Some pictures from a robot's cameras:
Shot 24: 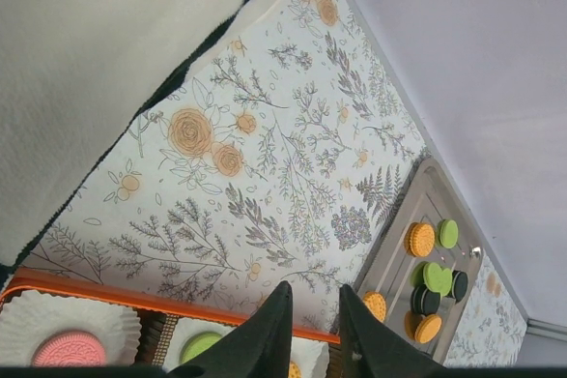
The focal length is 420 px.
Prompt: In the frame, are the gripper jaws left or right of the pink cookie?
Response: right

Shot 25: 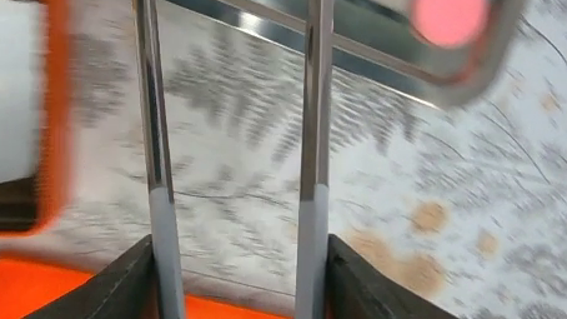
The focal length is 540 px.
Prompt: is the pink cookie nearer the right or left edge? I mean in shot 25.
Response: right

